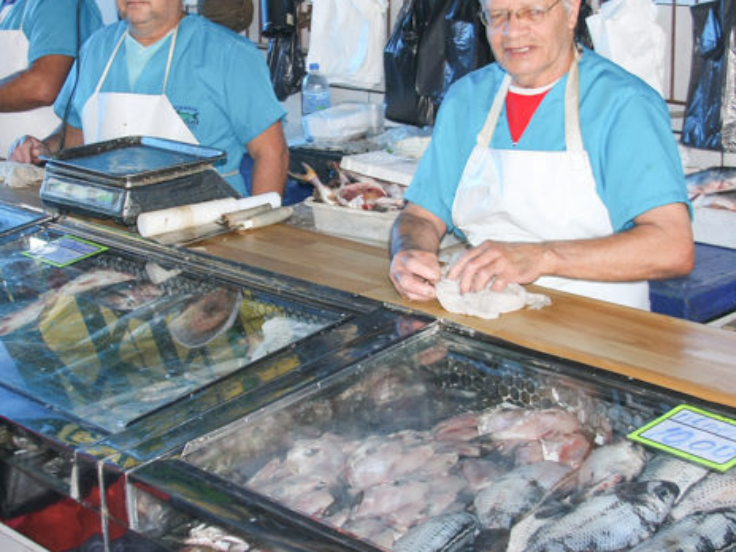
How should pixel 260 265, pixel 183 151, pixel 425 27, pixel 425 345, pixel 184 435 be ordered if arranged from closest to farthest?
1. pixel 184 435
2. pixel 425 345
3. pixel 260 265
4. pixel 183 151
5. pixel 425 27

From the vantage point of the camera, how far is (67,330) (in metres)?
2.55

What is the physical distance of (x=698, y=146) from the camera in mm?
4387

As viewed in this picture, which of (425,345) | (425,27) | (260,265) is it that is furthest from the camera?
(425,27)

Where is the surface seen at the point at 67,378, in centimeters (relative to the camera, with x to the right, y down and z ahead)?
(-60, 20, 230)

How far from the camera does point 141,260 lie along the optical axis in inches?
113

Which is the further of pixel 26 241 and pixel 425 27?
pixel 425 27

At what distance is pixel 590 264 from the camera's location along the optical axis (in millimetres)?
2520

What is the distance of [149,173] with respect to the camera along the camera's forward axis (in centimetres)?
307

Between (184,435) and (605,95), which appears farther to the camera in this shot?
(605,95)

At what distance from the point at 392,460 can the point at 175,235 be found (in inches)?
47.3

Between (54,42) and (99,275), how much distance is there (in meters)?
2.01

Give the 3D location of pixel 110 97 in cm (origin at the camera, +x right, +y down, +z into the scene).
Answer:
(-87, -60, 386)

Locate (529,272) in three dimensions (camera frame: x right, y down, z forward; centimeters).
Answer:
(34, -1, 245)

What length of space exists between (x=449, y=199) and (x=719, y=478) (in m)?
1.31

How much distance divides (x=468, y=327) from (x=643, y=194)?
583mm

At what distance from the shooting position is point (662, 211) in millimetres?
2598

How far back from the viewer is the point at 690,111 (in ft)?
14.4

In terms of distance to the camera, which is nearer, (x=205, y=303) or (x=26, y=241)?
(x=205, y=303)

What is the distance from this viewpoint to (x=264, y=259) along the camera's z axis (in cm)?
287

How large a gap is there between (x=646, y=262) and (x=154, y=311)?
1105mm

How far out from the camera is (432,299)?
2.52 m

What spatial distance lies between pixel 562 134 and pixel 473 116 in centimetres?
26
